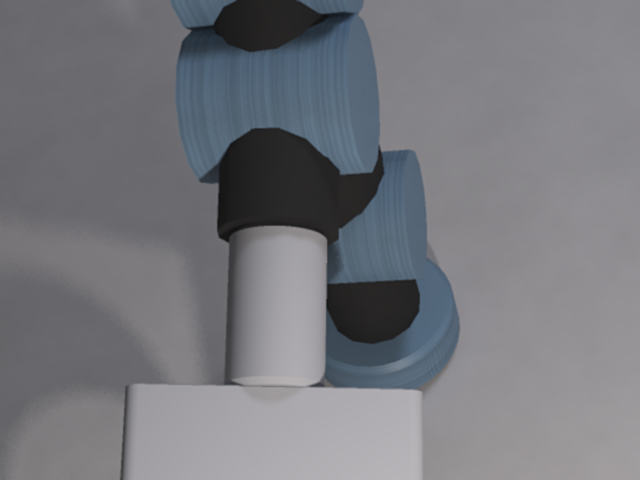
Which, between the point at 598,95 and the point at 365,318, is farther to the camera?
the point at 598,95

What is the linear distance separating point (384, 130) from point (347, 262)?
26.4 centimetres

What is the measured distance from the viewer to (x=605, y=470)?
807 mm

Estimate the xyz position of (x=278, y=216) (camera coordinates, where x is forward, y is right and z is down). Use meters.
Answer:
(0.625, -0.019, -0.011)

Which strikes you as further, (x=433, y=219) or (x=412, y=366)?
(x=433, y=219)

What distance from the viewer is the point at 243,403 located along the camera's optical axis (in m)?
0.61

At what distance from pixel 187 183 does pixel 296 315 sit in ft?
1.42

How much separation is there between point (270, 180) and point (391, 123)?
410mm

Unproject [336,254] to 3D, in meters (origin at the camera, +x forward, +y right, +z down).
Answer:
(0.778, 0.010, 0.008)

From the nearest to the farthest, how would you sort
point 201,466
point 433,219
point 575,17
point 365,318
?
point 201,466
point 365,318
point 433,219
point 575,17

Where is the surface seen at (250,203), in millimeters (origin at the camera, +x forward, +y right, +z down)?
(628, -33, -17)

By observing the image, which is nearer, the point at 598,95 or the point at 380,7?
the point at 598,95

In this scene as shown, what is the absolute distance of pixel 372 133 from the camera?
2.223 feet

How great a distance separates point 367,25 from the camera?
43.41 inches

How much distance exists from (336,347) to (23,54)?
1.561 feet

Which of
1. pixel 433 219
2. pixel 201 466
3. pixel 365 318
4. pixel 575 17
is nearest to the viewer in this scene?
pixel 201 466

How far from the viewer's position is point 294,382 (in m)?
0.61

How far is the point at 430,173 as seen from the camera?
98.6 cm

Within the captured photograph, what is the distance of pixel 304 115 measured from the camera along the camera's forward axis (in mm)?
632

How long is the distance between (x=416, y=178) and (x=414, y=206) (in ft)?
0.07

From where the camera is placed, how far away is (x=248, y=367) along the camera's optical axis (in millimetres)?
612

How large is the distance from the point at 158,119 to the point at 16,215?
137 millimetres

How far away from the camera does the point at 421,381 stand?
2.841 feet
